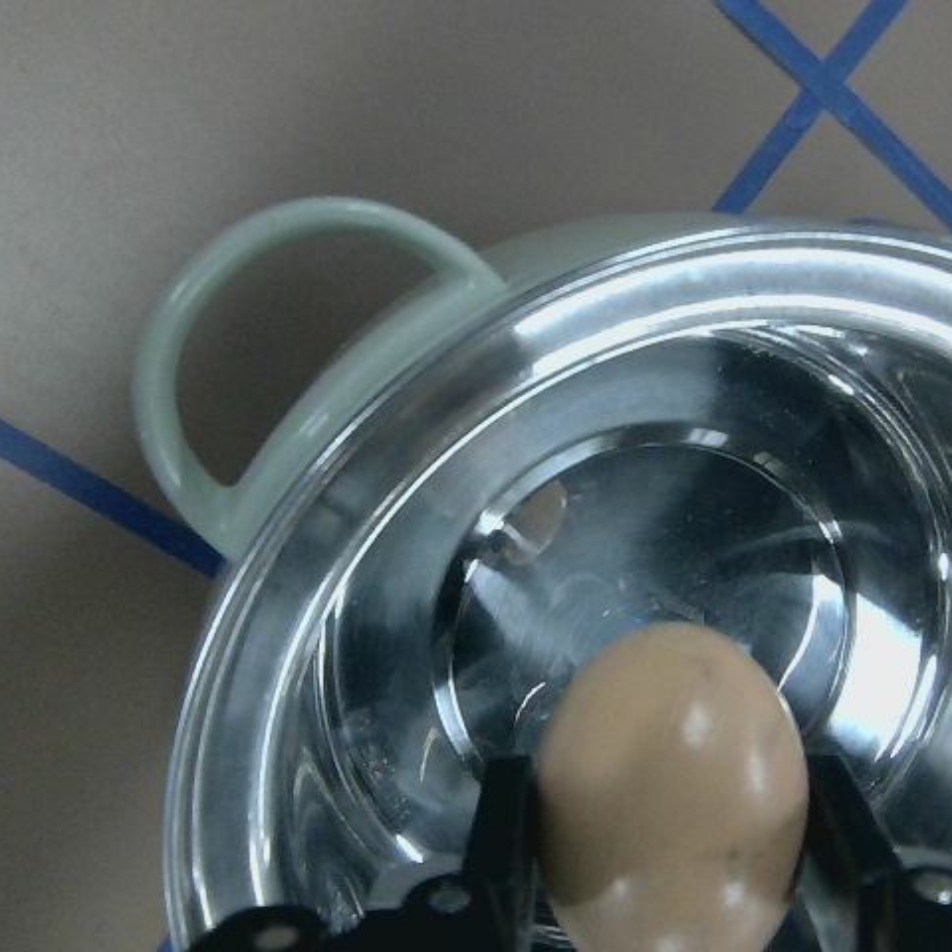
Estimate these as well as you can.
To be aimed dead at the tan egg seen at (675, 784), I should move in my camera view up.
